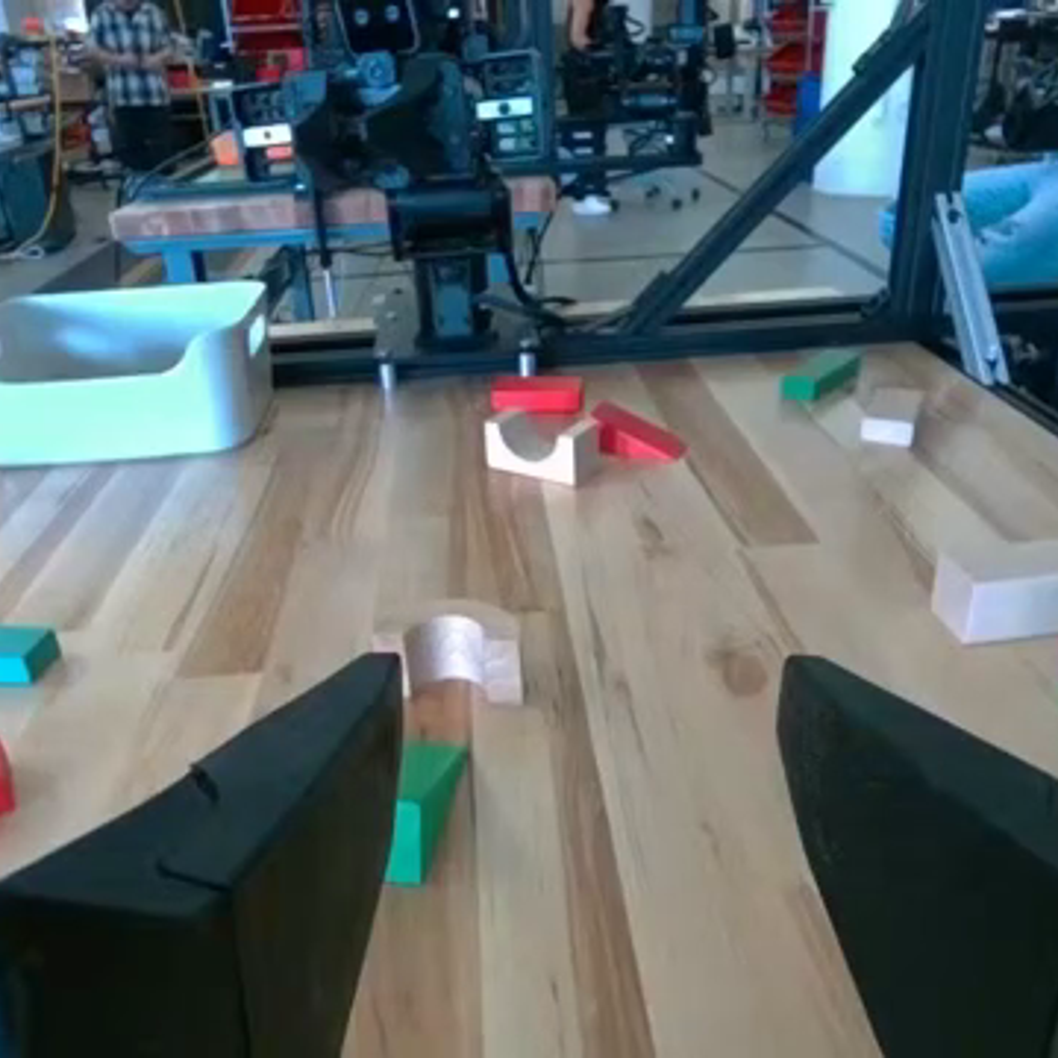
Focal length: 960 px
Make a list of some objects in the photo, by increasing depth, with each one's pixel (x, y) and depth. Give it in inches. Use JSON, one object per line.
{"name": "white arch block", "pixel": [442, 639], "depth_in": 15.2}
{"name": "white block", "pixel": [891, 415], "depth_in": 23.1}
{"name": "red block", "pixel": [624, 433], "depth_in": 23.4}
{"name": "white arch block", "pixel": [512, 439], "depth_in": 23.8}
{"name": "red block", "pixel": [548, 395], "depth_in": 26.4}
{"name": "green block", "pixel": [827, 371], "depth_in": 26.5}

